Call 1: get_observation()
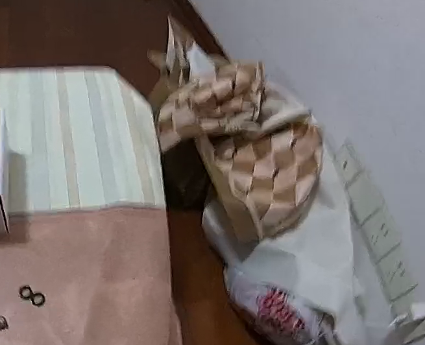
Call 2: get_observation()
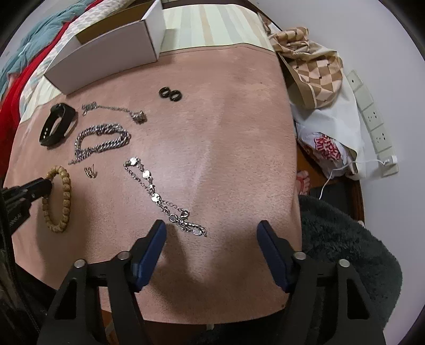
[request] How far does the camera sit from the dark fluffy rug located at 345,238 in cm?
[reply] 13.5
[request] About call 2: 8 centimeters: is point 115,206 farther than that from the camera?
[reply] Yes.
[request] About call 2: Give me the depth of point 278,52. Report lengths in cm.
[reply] 42.5
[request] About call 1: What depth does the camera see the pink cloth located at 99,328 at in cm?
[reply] 33.9
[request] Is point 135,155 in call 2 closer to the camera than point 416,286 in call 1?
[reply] Yes.
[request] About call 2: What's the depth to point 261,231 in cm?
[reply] 10.4
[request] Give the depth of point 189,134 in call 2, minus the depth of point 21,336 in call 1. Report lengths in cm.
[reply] -16.4
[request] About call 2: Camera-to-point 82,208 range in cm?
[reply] 13.2
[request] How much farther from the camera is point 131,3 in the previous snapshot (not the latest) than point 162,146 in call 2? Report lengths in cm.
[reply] 154.1
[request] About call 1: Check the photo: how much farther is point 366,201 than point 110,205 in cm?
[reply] 41.2
